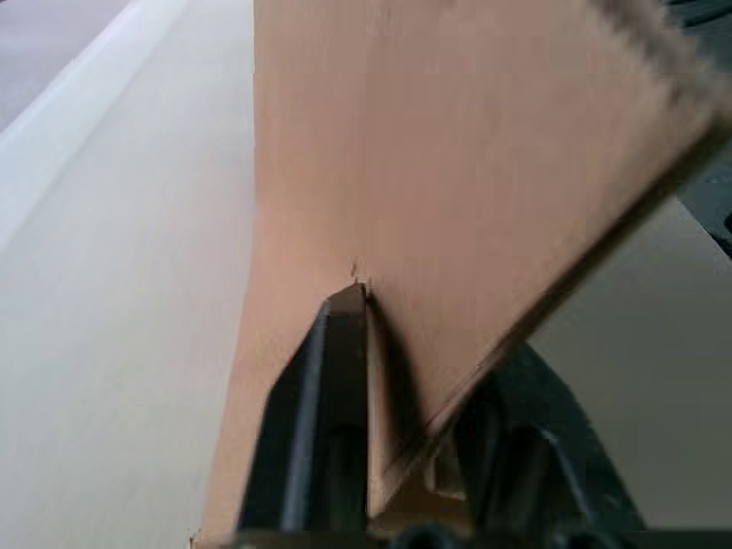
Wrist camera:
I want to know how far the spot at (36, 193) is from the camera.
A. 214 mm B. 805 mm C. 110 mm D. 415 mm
A
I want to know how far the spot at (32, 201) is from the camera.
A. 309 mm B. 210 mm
B
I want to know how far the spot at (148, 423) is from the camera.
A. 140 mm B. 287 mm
A
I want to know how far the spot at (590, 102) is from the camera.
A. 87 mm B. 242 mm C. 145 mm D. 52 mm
D
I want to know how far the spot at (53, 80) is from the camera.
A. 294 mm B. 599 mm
A
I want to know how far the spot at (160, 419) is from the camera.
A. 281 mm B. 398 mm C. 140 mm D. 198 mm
C
